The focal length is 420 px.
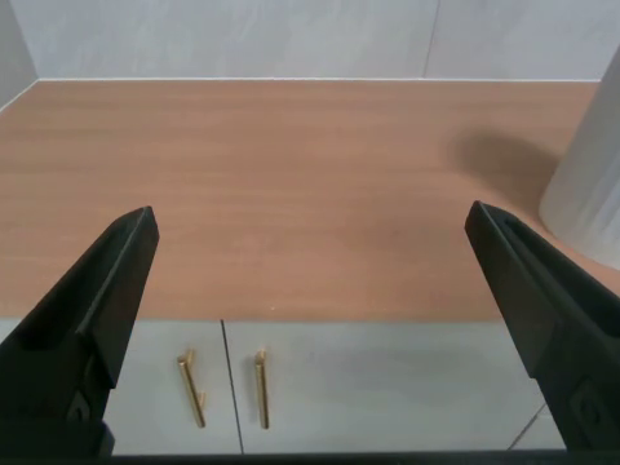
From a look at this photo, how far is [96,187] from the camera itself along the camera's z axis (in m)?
0.515

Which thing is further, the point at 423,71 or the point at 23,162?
the point at 423,71

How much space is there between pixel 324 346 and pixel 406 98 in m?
0.548

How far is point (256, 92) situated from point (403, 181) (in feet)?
1.238

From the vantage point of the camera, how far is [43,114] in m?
0.678

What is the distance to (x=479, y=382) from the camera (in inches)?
19.20

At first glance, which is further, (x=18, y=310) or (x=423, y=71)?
(x=423, y=71)

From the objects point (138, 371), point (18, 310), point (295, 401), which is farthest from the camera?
point (295, 401)

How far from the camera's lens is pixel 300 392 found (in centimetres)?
48.2

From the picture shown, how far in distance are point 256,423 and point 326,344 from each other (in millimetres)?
211

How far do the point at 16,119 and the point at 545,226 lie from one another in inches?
31.42

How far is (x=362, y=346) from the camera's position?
16.54 inches

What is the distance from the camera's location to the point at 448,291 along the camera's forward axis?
16.10 inches

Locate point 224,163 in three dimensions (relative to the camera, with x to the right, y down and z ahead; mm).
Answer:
(-121, -96, 577)

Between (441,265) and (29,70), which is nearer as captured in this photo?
(441,265)

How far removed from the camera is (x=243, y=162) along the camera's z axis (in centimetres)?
57.9

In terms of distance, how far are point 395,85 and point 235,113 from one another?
337mm

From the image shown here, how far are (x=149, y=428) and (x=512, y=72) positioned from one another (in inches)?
36.07

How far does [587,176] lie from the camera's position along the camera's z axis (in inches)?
16.87

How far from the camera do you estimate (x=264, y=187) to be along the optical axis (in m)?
0.532

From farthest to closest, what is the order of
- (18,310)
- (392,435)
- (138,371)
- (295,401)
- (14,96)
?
(14,96)
(392,435)
(295,401)
(138,371)
(18,310)

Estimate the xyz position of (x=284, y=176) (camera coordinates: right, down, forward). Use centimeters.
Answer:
(-3.6, -7.5, 55.7)

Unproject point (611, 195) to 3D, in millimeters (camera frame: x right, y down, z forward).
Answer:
(284, -35, 411)
